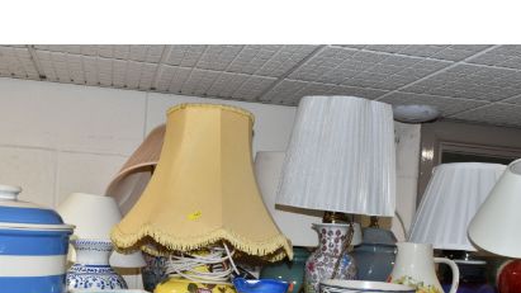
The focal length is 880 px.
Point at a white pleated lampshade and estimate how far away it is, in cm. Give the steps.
Location: (341, 157)
Edges: (331, 211), (351, 97)
Size in pixels = sqrt((351 - 331)**2 + (211 - 97)**2) = 116 px
Actual size ~ 22.1 cm
Depth = focal length * actual size / size in pixels = 880 * 22.1 / 116 = 167.7 cm
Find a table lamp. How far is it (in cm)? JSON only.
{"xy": [203, 211], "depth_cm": 155.5}
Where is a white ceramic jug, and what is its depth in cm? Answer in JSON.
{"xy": [424, 279], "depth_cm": 168.2}
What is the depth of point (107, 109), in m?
2.101
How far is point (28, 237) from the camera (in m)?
1.379
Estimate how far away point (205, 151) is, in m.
1.604
